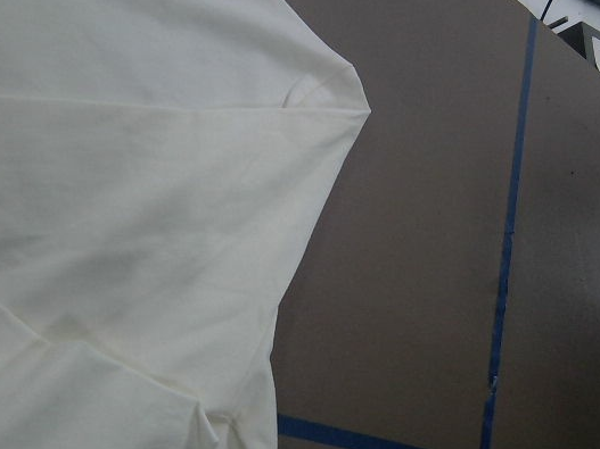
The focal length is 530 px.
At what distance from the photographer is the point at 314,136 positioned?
1.087 ft

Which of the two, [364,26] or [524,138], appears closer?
[364,26]

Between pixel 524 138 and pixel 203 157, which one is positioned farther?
pixel 524 138

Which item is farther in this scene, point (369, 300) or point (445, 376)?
point (445, 376)

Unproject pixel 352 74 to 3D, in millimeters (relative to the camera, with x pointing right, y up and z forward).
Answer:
(35, 101, 355)

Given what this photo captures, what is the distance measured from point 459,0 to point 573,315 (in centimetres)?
28.3

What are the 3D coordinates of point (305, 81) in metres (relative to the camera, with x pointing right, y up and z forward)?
(0.004, 0.091, 0.335)

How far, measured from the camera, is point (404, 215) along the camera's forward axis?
36.1cm

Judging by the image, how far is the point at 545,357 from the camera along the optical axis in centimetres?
41.5

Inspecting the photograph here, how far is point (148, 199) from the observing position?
265 millimetres

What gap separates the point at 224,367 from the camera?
0.266 m

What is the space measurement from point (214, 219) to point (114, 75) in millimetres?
89

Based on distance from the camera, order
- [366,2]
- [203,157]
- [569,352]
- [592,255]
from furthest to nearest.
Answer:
[592,255] > [569,352] > [366,2] > [203,157]

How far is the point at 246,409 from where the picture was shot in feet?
0.870

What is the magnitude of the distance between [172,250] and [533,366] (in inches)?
11.66

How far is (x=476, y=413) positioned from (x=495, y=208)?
0.510ft

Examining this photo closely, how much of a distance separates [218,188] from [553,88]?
36.8 centimetres

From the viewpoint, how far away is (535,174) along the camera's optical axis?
0.452 metres

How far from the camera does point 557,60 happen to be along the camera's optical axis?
50.4cm

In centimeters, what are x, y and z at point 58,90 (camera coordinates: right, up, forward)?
(-11.4, 6.4, 25.3)

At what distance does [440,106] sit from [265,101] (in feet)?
0.504

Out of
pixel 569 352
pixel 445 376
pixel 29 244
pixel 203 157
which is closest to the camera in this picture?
pixel 29 244

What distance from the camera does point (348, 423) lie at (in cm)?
30.8
